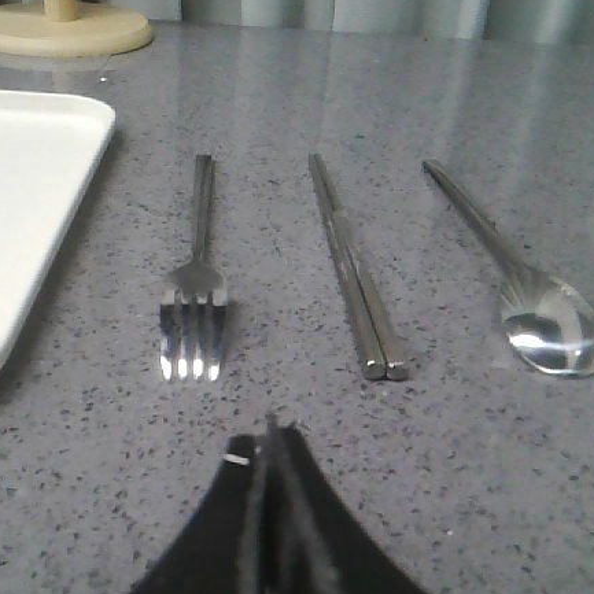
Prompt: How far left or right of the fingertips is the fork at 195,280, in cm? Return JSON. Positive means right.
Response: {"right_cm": -2.6}

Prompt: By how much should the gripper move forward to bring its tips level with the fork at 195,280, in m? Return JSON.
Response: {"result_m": 0.129}

